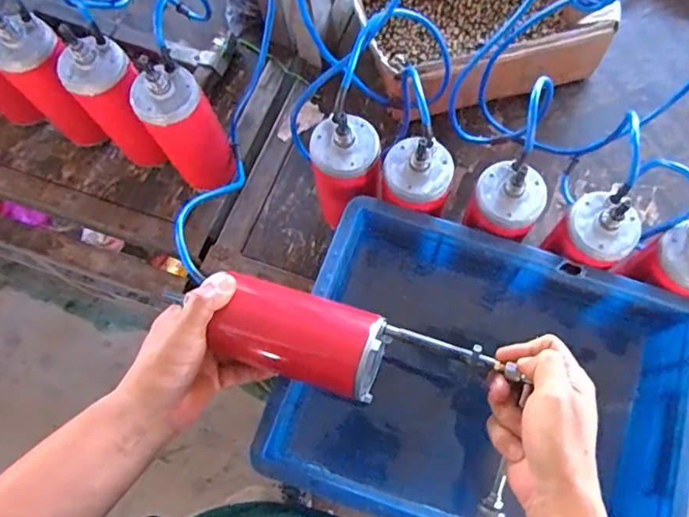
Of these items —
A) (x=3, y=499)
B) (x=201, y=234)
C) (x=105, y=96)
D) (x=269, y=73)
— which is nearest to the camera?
(x=3, y=499)

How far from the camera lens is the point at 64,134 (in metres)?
0.783

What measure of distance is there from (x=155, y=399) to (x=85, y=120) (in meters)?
0.483

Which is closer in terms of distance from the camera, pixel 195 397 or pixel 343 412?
pixel 195 397

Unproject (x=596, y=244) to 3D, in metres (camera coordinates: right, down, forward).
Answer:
(0.259, -0.014, 0.511)

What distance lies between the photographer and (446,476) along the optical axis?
2.022ft

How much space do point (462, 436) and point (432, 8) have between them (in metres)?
0.633

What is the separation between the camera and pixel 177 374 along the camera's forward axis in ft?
1.450

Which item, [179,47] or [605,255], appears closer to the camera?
[605,255]

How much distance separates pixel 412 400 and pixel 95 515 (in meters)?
0.372

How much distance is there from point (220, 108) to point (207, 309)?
45.0 cm

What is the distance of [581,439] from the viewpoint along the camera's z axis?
1.198 ft

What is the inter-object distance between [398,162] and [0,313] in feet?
4.660

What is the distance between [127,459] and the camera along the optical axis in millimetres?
429

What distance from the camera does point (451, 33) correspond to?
2.578 ft

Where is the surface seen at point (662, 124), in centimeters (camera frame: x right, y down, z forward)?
(47.0, -19.7, 72.9)

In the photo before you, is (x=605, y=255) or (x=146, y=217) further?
(x=146, y=217)

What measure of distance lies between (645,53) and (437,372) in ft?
1.979

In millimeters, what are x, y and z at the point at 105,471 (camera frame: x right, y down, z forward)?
(-183, 165, 418)

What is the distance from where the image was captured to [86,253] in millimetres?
743

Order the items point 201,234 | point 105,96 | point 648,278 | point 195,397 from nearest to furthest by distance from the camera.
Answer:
point 195,397, point 648,278, point 105,96, point 201,234

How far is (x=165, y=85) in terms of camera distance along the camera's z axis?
595mm

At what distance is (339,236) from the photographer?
0.554 m
